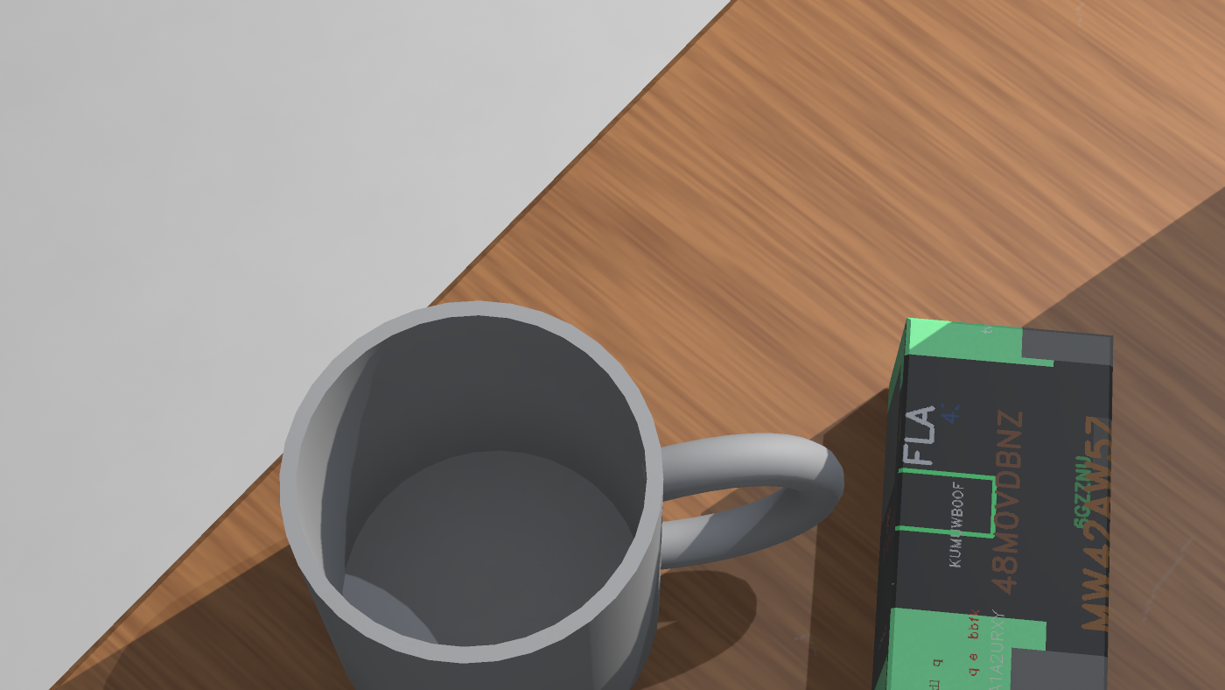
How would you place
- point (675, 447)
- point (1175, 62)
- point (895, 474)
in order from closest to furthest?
point (675, 447), point (895, 474), point (1175, 62)

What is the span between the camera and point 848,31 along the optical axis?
0.544 m

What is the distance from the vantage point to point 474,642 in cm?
48.3

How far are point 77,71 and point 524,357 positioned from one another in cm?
118.7

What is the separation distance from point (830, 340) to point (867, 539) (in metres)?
0.047

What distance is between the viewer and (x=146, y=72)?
1.569m

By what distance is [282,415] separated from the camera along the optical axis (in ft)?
4.824

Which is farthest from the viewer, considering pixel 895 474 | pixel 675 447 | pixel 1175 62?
pixel 1175 62

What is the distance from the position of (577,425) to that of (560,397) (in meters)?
0.011

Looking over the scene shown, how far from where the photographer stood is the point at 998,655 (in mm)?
446

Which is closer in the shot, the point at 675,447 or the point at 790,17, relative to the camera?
the point at 675,447

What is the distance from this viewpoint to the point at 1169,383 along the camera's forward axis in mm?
509

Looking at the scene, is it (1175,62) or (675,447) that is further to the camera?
(1175,62)

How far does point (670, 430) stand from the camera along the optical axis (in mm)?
506

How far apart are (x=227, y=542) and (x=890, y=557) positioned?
14.2 cm

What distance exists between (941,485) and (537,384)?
0.270 ft

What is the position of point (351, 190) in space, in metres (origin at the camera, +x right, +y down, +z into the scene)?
(-0.172, -0.102, 1.532)

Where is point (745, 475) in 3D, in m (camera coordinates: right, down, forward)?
(0.025, 0.024, 0.432)

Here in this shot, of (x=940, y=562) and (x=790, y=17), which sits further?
(x=790, y=17)

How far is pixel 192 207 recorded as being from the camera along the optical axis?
5.014ft

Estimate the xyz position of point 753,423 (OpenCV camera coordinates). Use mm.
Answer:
(31, 17, 506)

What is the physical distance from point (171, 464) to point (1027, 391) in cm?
105.6

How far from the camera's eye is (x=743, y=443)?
1.419 ft
